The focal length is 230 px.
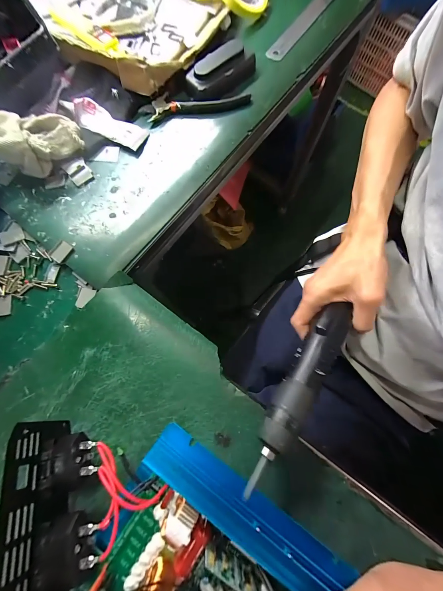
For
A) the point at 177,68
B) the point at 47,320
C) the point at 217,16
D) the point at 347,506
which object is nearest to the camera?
the point at 347,506

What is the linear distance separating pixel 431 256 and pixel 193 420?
0.997ft

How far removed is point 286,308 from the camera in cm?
38.2

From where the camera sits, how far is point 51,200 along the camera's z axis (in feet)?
0.919

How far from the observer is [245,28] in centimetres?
35.5

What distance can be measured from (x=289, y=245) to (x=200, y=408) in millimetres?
911

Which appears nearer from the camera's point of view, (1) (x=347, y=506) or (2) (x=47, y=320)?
(1) (x=347, y=506)

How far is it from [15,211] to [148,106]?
0.709ft

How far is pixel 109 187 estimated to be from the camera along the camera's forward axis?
0.289m

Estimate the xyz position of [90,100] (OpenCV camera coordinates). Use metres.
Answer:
(-0.164, -0.243, 0.288)

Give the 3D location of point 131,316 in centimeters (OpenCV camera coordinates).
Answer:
(-9.8, 2.3, 25.2)

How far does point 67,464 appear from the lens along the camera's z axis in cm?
19.0

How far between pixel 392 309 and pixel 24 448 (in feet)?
1.285

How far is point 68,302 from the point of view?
0.259 m

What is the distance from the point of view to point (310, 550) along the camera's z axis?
20.7cm

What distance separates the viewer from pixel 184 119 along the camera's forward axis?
316mm

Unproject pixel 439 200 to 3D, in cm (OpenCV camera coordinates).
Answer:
(22.2, -9.7, 23.6)

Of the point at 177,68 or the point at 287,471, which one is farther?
the point at 177,68

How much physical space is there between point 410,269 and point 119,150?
1.270 feet

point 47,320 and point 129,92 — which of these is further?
point 129,92

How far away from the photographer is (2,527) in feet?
0.522

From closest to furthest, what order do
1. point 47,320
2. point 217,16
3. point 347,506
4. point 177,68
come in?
point 347,506 < point 47,320 < point 177,68 < point 217,16

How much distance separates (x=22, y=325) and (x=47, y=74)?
12.40 inches
